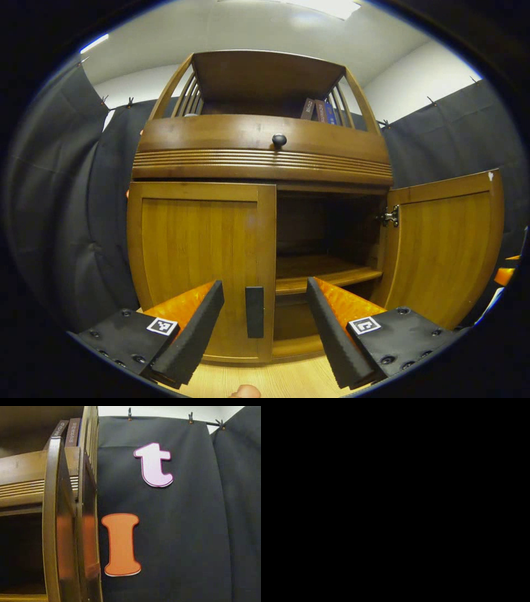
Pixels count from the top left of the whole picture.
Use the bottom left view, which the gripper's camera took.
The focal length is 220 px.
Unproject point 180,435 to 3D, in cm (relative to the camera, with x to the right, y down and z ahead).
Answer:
(24.6, -41.2, 105.4)

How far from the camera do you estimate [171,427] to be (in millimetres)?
1075

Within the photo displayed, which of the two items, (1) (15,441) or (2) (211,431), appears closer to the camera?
(1) (15,441)

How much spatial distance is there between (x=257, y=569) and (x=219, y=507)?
1.127 feet

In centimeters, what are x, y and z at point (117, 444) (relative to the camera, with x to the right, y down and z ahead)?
(-6.0, -30.9, 95.8)

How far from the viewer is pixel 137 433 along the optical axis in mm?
1014

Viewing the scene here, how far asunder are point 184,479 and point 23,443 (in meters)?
0.739

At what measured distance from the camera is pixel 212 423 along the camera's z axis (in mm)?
1157

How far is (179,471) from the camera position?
934 mm

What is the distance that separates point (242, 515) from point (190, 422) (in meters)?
0.663

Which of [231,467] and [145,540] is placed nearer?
[145,540]

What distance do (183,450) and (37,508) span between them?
2.644ft

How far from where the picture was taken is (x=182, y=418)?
113.2 centimetres

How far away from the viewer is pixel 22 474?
0.411 meters

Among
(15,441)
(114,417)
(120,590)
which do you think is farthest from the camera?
(114,417)

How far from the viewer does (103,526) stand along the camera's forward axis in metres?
0.765

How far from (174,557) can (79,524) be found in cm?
50.5

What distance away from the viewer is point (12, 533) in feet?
2.315

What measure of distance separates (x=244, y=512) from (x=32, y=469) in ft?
2.736

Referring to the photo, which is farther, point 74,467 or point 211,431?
point 211,431

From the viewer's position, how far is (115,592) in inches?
27.56

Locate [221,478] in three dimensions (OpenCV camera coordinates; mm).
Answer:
(438, -157, 991)

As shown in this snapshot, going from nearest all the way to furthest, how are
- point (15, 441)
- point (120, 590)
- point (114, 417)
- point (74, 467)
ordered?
point (74, 467)
point (120, 590)
point (15, 441)
point (114, 417)
